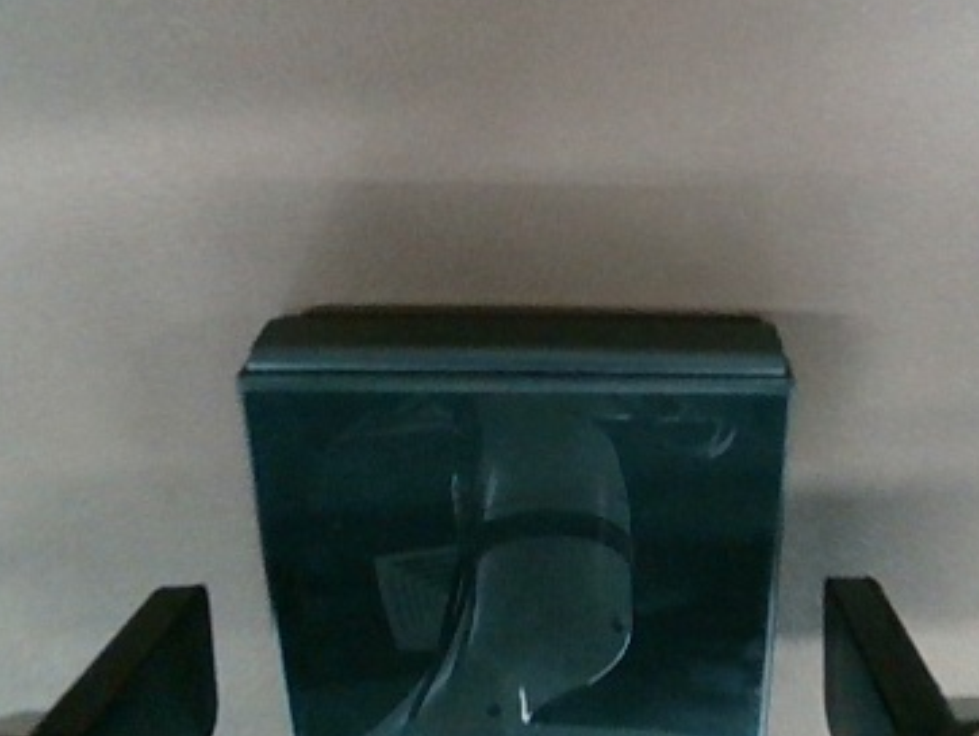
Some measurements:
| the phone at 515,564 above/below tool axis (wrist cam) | up by 0.6 in |
